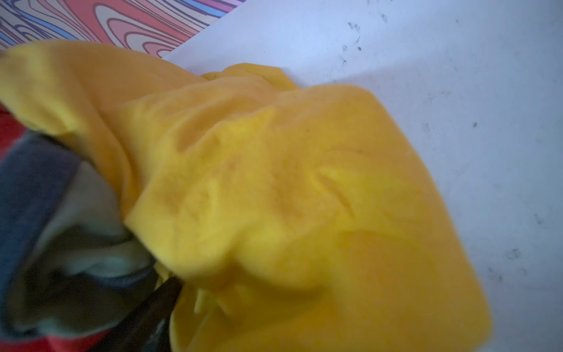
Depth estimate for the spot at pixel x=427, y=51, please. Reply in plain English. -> I'd estimate 6.3 inches.
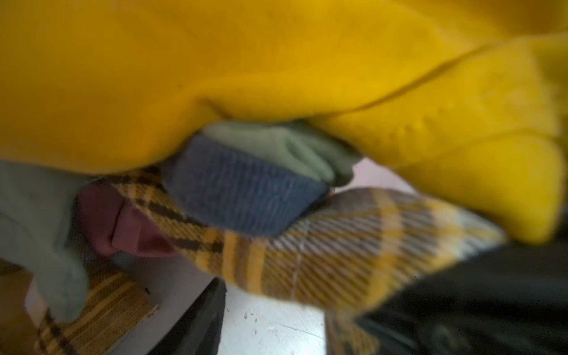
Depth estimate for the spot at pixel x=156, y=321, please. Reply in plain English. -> I'd estimate 5.7 inches.
